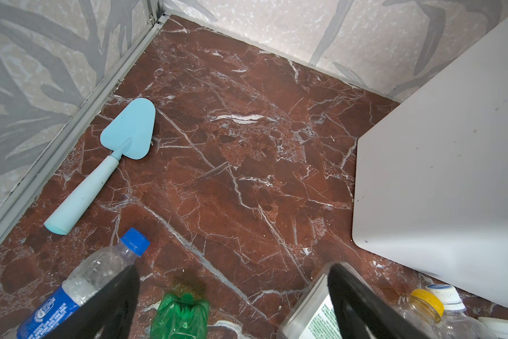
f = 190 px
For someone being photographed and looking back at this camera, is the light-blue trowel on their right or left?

right

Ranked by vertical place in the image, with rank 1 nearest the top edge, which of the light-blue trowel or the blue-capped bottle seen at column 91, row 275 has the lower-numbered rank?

the light-blue trowel

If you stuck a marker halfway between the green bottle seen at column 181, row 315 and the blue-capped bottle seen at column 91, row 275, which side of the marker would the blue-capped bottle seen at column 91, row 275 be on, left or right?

left

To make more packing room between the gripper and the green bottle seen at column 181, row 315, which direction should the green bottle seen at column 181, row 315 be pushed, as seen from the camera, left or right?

left

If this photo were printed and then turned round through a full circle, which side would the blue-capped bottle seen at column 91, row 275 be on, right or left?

left

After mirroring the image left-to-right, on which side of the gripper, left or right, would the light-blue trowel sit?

right

